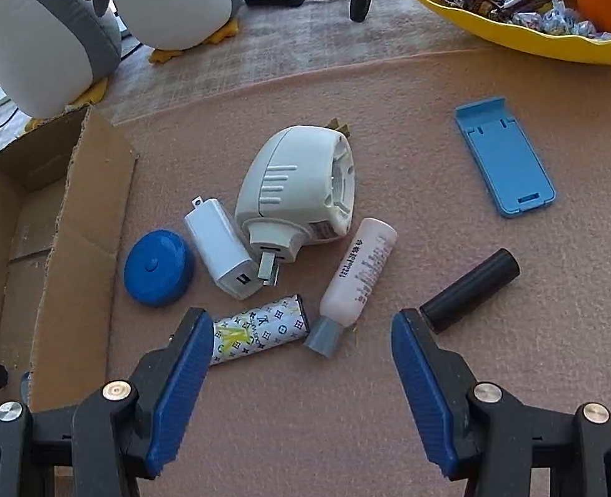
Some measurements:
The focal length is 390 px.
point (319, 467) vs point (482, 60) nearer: point (319, 467)
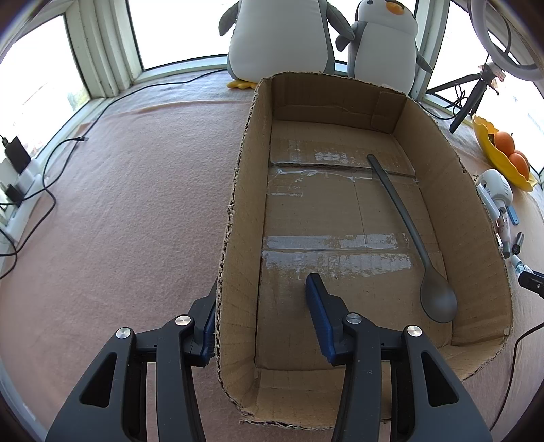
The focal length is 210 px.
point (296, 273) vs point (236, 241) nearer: point (236, 241)
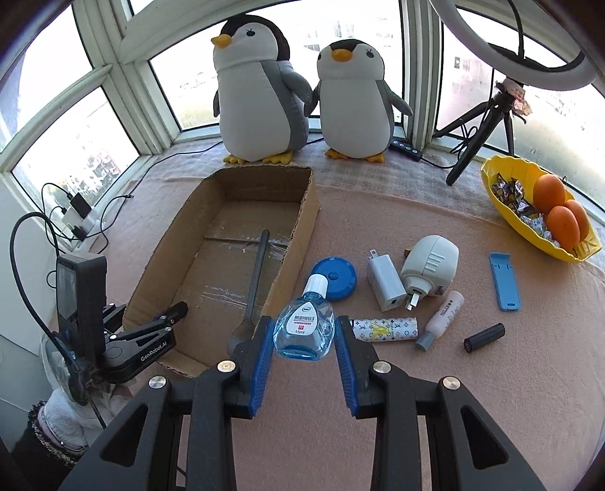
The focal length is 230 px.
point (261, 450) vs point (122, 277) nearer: point (261, 450)
